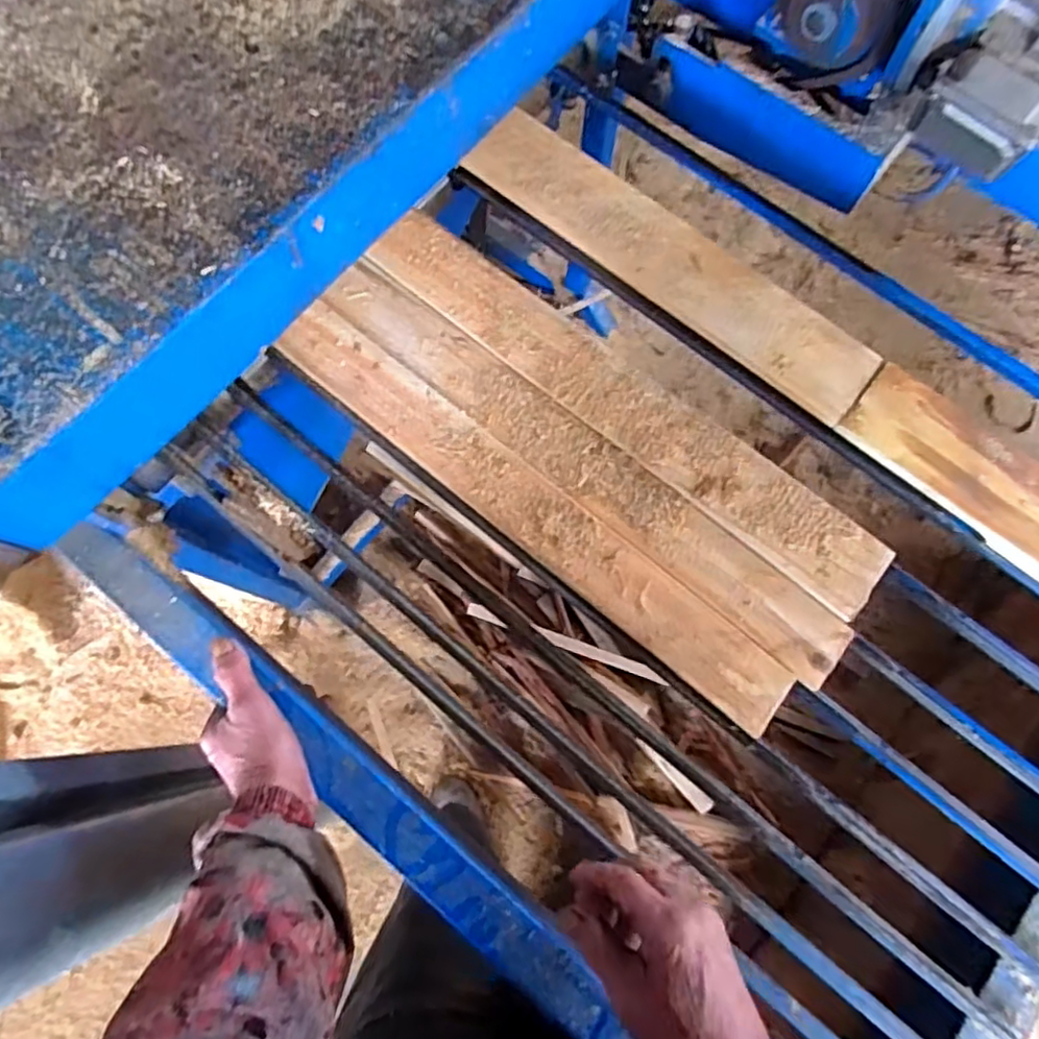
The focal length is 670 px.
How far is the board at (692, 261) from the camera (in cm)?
57.1
